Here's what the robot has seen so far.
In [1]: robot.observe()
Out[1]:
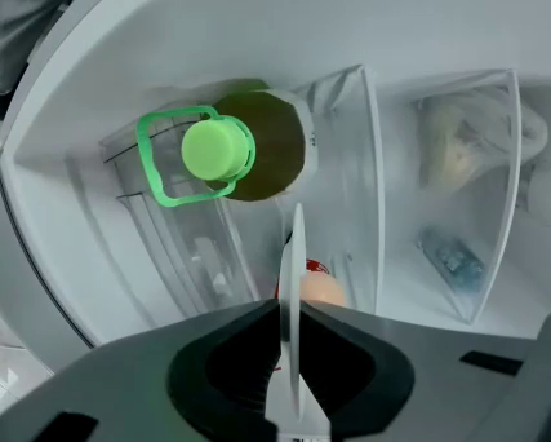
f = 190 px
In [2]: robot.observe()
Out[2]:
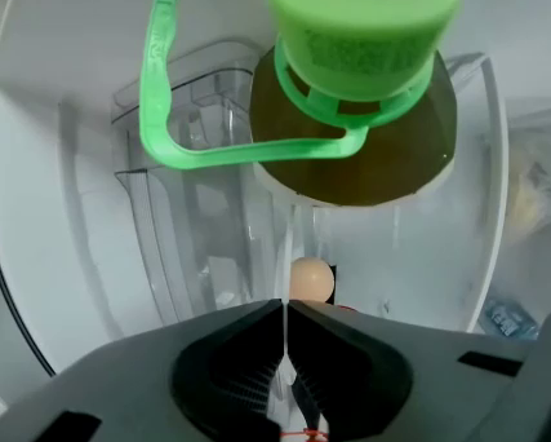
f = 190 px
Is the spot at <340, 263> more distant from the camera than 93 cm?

No.

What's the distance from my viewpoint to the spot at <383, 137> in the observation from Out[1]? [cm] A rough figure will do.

About 39 cm from the camera.

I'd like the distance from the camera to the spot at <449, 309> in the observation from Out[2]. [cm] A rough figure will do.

Depth: 32 cm.

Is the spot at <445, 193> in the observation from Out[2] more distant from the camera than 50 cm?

No.

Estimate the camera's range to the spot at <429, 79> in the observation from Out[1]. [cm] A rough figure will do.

Looks like 19 cm.

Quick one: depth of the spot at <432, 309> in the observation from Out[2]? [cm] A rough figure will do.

About 34 cm.

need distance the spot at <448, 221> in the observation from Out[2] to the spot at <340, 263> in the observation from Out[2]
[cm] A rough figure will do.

Straight line: 25 cm.

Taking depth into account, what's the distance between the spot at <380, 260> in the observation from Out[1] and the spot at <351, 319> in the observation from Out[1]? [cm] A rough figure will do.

About 17 cm apart.

